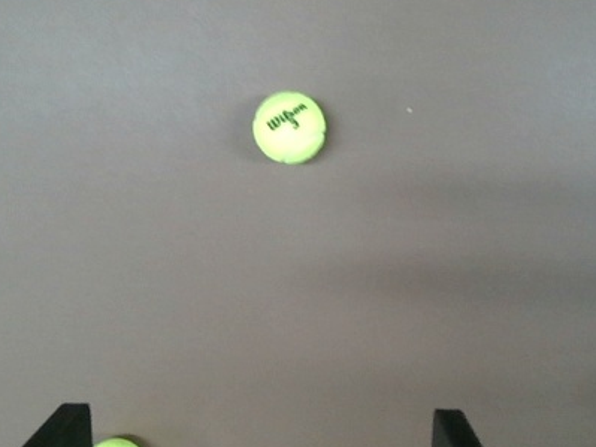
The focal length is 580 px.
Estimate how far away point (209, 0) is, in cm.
58.0
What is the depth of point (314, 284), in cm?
62.6
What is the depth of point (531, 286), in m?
0.62
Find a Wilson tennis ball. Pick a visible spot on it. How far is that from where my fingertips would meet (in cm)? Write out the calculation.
Where the fingertips would meet: pixel (262, 442), depth ≈ 16.4 cm
Wilson tennis ball: pixel (289, 127), depth ≈ 53.7 cm
Forward = object depth - fingertip depth = 53.7 - 16.4 = 37.3 cm
Right of the fingertips ≈ 0.1 cm
Down from the fingertips ≈ -15.0 cm
Distance = √(forward² + right² + down²) = √(37.3² + 0.1² + (-15.0)²) = 40.2 cm
